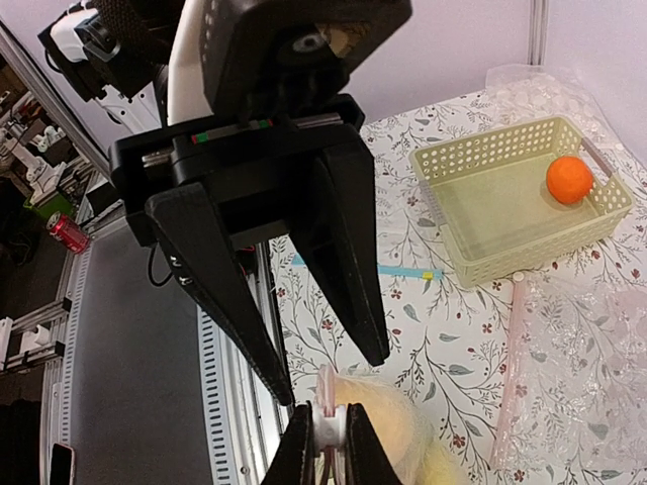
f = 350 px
Need depth of the basket at <505, 253> from the camera.
about 14.3 in
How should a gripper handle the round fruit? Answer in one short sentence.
Close the fingers gently around its middle so it doesn't get bruised or roll away.
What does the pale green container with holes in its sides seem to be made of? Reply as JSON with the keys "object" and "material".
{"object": "pale green container", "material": "plastic"}
What's the distance between the basket at <505, 253> and the orange at <569, 179>?
about 7.4 in
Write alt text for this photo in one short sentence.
A black robot gripper hangs over a table with a floral covering, where a round orange fruit sits in a perforated basket.
